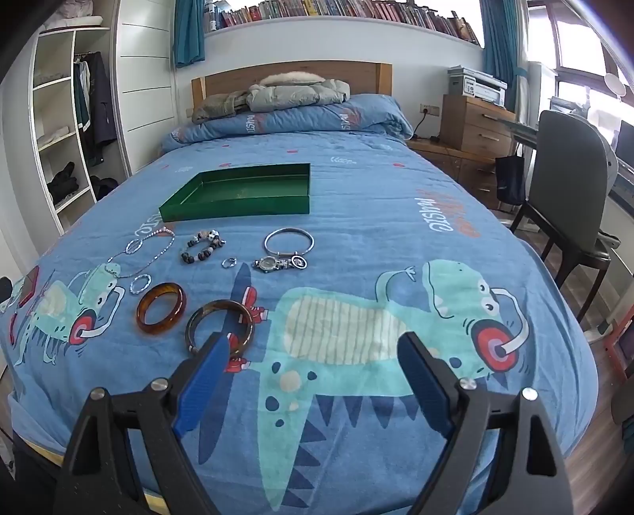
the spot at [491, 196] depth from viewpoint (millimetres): 1488
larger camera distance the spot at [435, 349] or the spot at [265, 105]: spot at [265, 105]
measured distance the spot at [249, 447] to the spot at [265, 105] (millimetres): 1476
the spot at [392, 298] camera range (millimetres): 261
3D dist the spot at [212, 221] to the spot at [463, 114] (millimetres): 1740
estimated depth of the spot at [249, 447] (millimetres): 153
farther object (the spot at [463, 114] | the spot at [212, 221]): spot at [463, 114]
